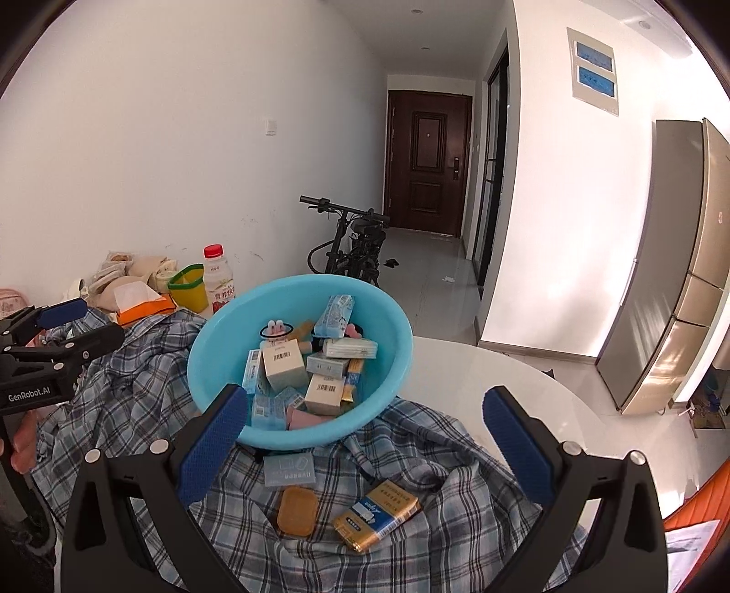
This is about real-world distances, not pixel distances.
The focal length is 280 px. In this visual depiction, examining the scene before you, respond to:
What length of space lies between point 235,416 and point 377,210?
3766 mm

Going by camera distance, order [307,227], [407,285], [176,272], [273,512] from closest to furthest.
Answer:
[273,512]
[176,272]
[307,227]
[407,285]

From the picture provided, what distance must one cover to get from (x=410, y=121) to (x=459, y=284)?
255.1 centimetres

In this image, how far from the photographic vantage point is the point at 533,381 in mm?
451

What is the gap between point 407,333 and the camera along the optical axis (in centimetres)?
34.2

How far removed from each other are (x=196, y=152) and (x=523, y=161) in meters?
1.460

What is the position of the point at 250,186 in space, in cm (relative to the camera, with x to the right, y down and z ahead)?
(-52.9, -55.9, 115.7)

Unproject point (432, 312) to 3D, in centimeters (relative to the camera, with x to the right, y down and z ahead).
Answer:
(52.3, 4.8, 207.8)

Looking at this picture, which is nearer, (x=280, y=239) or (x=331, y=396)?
(x=331, y=396)

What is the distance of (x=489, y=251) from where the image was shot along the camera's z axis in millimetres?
2350

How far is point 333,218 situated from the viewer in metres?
2.233

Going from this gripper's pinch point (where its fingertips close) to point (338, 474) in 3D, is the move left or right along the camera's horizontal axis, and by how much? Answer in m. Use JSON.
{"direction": "left", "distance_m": 0.033}

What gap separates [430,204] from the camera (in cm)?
383.9

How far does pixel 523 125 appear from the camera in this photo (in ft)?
3.310

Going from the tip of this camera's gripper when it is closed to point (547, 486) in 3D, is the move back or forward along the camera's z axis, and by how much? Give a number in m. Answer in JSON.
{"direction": "back", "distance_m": 0.076}

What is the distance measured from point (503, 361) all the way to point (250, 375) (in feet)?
1.523

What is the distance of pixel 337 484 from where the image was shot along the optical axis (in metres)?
0.292

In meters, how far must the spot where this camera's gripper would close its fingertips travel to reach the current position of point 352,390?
0.230

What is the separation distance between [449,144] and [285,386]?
4.022 meters

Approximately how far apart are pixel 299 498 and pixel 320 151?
1993mm

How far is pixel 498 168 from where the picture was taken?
6.479 feet

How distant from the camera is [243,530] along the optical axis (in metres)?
0.206

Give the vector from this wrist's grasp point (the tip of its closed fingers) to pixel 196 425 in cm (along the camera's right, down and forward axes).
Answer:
(-5.6, 0.3, -5.5)

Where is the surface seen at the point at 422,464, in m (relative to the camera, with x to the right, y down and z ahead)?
(0.067, 0.182, 0.280)

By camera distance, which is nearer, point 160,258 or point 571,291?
point 160,258

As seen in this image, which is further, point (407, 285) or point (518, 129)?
point (407, 285)

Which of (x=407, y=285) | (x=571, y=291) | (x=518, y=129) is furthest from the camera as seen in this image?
(x=407, y=285)
